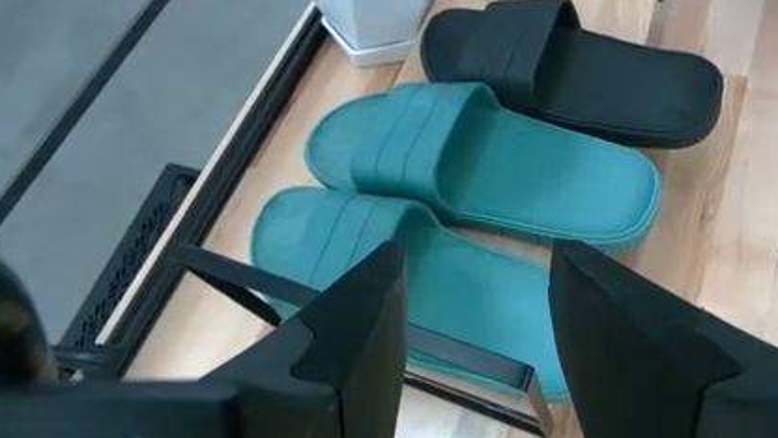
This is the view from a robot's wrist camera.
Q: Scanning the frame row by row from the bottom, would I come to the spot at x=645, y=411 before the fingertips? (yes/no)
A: Yes.
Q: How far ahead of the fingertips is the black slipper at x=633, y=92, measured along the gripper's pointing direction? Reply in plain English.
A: Estimated 336 mm.
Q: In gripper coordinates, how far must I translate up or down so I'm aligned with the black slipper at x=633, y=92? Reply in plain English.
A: For the arm to point straight at the black slipper at x=633, y=92, its up/down shift in the gripper frame is 48 mm down.
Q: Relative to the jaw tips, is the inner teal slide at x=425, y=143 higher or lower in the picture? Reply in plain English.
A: In the picture, the inner teal slide at x=425, y=143 appears higher than the jaw tips.
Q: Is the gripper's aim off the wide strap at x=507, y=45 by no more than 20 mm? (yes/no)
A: no
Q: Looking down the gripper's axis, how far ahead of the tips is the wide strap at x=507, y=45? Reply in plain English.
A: 360 mm from the fingertips.
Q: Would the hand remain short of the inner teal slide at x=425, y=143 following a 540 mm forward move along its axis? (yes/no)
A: no
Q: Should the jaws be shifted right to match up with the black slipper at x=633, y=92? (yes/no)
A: yes
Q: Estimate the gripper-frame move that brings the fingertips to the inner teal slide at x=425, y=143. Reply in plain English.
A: It's 12 mm left, 82 mm down and 319 mm forward in the gripper's frame.
